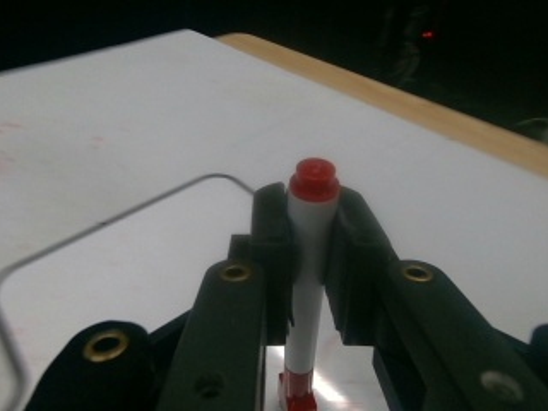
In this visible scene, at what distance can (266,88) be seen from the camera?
396mm

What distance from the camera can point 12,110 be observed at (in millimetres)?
340

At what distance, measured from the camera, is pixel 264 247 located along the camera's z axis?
0.08 m

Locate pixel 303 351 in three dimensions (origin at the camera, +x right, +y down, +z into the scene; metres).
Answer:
(0.009, 0.046, 0.117)

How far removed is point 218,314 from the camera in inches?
2.38

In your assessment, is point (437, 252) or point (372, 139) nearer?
point (437, 252)

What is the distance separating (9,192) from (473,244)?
0.31 m

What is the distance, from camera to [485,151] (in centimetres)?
35.1

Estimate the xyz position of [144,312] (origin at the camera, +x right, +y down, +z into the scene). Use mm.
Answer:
(-65, 54, 186)

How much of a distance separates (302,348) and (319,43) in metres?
1.51

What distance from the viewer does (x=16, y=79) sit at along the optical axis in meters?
0.39

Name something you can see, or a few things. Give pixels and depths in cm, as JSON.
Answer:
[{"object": "red cap", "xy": [315, 182], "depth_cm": 8.5}, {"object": "small handled whiteboard", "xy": [124, 257], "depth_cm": 21.2}]

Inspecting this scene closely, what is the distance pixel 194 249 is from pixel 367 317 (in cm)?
15.6

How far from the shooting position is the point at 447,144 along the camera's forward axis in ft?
1.07

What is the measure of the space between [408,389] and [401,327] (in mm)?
11

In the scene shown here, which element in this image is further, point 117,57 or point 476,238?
point 117,57

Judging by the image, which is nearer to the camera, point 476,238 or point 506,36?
point 476,238

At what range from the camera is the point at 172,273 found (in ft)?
0.67
